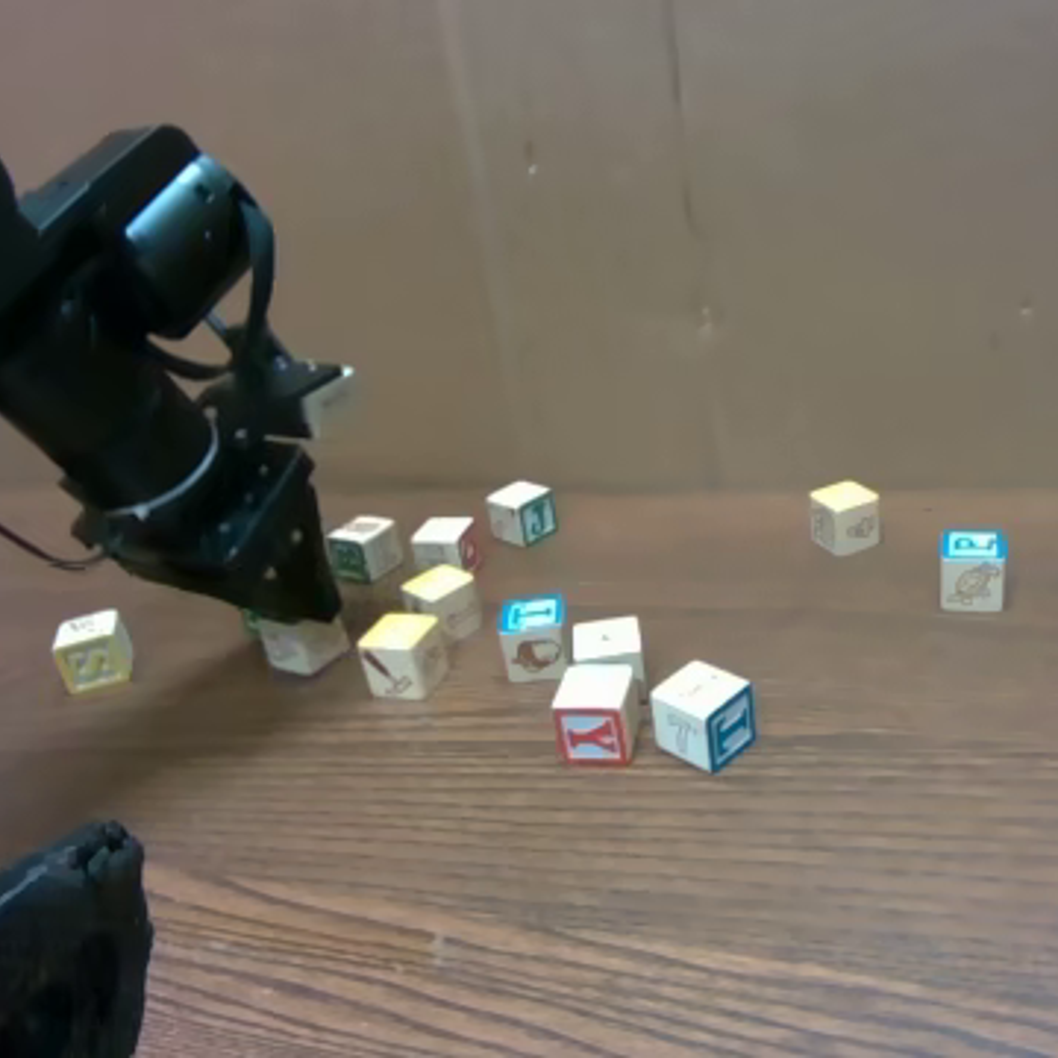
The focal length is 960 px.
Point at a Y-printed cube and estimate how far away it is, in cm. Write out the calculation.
Location: (703, 695)
Edge pixels: (703, 662), (703, 768)
Apparent span = 768 - 662 = 106 px
Real span ≈ 4.3 cm
Depth = focal length · real span / apparent span = 960 · 4.3 / 106 = 38.9 cm
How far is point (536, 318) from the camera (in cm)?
64.2
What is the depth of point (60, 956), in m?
0.08
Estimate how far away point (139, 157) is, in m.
0.36
